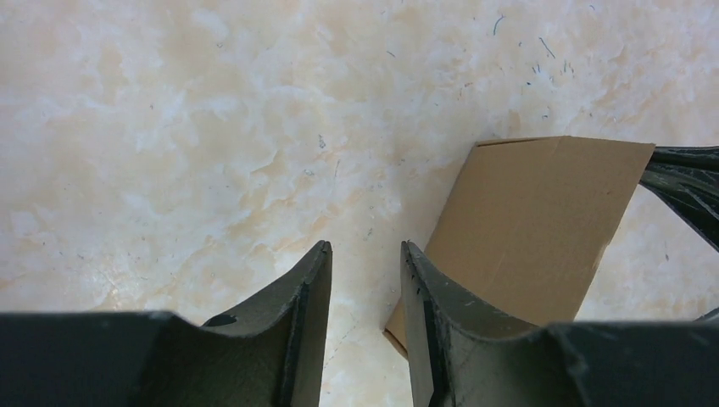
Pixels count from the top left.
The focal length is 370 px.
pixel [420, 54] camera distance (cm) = 30
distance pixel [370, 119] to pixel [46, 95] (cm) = 22
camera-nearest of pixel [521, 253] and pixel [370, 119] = pixel [521, 253]
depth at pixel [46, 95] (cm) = 23
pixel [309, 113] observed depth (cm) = 28
